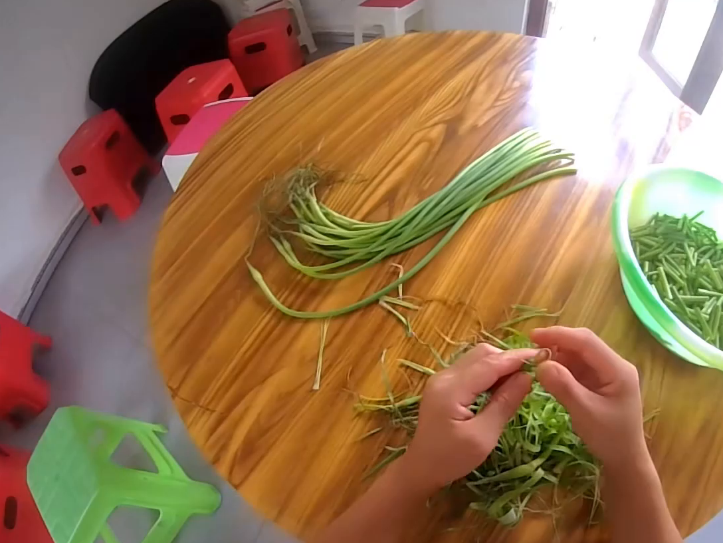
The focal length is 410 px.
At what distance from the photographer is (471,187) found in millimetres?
507

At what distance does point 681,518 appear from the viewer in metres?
0.263

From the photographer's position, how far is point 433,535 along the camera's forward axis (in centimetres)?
31.6

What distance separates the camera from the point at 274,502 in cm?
35.6

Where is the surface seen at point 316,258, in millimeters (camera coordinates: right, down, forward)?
(-57, -17, 518)

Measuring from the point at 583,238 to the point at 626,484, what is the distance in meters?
0.334

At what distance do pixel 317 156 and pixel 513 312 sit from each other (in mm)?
381

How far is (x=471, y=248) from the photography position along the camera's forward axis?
0.483 m

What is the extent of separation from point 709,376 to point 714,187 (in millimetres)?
267

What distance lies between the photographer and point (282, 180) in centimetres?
59.0

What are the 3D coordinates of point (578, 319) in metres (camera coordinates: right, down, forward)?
(0.242, 0.049, 0.407)

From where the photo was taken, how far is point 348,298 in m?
0.468

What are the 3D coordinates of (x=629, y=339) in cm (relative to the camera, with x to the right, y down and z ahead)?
(30.0, 7.0, 38.3)

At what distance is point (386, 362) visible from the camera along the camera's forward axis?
0.419 meters

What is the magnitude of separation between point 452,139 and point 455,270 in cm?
24.9

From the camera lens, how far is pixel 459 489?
1.082 ft
